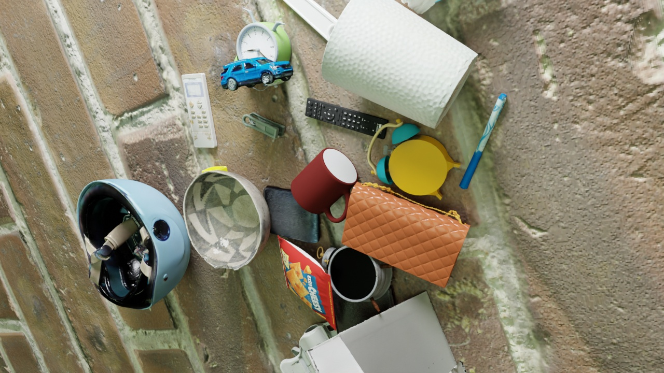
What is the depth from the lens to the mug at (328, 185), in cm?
75.0
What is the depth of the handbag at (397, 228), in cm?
71.3
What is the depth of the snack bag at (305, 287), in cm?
83.2
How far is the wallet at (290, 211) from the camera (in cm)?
83.9
